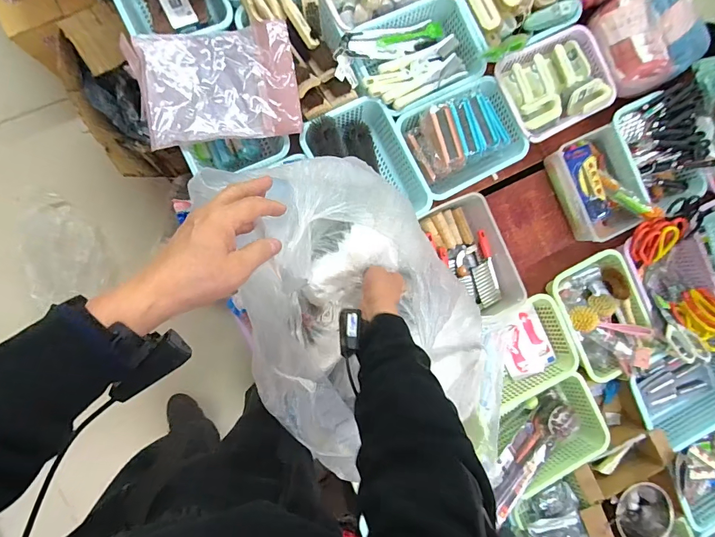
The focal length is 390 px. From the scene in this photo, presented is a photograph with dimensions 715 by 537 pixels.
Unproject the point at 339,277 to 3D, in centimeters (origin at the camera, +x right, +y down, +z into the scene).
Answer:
(-3.3, 1.6, 70.4)

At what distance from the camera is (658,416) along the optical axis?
1.126 meters

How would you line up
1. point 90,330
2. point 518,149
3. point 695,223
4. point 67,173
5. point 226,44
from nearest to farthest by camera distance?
point 90,330
point 226,44
point 518,149
point 695,223
point 67,173

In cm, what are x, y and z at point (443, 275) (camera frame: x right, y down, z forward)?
(12.7, 1.0, 57.0)

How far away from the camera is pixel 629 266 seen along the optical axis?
1.052 m

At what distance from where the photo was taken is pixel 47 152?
4.746 feet

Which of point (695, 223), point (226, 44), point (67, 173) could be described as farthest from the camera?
point (67, 173)

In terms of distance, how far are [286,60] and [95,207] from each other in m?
1.111

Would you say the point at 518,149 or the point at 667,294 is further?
the point at 667,294

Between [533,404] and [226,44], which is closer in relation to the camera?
[226,44]

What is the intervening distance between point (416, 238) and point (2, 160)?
5.417 feet

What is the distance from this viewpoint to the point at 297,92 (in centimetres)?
86.0

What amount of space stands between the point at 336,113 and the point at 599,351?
899 millimetres

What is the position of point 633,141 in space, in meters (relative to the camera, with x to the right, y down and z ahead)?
(0.781, -0.358, 1.094)

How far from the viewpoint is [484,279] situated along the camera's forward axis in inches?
41.60

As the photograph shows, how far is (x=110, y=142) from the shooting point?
1.087 metres

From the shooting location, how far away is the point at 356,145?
0.987 meters

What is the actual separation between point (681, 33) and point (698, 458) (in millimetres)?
1180

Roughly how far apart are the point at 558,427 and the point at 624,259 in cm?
47.9

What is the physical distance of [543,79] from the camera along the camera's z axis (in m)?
1.035

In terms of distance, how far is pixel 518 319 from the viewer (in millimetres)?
1019

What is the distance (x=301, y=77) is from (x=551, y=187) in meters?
0.744

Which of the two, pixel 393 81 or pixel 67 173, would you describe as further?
pixel 67 173
